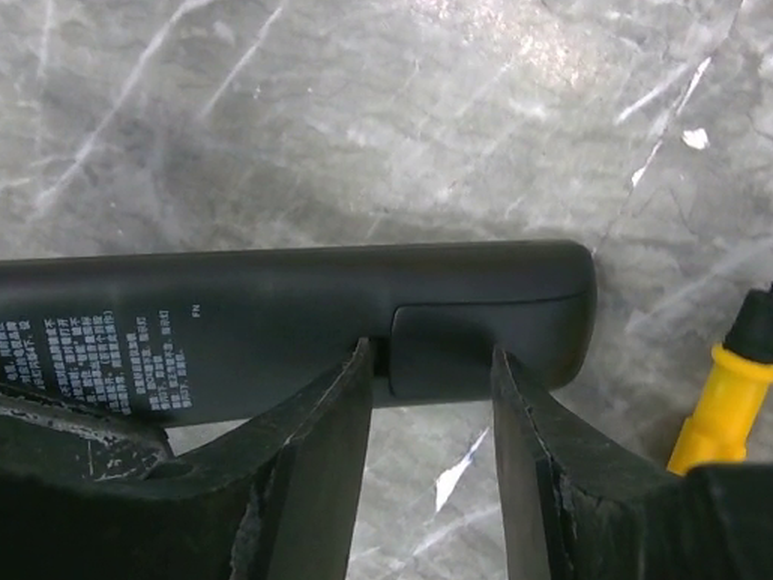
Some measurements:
### A person stands across from the camera looking straight at it. To that person, is the screwdriver at 727,400 on the left or right side of the lid at 446,326? Return JSON.
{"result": "left"}

### After rotating the image a quarter turn to the right, would the lid at 446,326 sit above or below the screwdriver at 727,400? Return JSON.
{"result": "above"}

